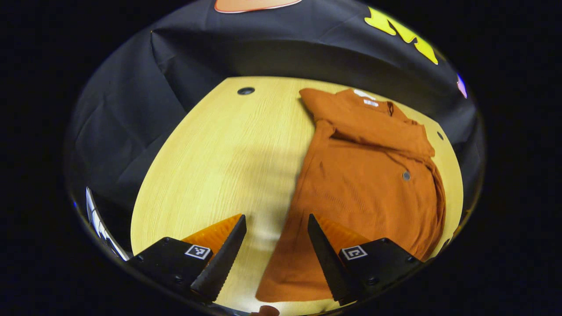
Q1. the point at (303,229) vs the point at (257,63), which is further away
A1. That's the point at (257,63).

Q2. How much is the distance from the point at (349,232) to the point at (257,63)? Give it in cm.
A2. 52.2 centimeters

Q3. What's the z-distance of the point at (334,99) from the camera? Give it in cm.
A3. Looks like 27.8 centimeters.

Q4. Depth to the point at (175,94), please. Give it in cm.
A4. Somewhere near 46.8 centimeters.

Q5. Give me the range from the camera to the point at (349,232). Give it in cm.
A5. It's about 9.5 centimeters away.

